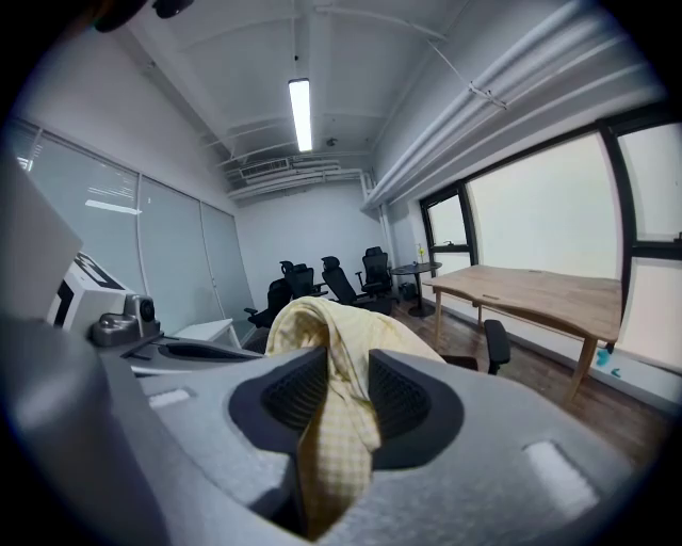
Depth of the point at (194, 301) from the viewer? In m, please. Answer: The depth is 1.752m.
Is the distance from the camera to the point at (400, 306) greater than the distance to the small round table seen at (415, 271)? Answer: Yes.
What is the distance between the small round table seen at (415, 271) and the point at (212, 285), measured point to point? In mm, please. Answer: It comes to 3270mm.
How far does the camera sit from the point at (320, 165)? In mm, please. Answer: Approximately 3279mm.
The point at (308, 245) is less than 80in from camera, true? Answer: No.
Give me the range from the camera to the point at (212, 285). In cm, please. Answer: 223.2cm or so.
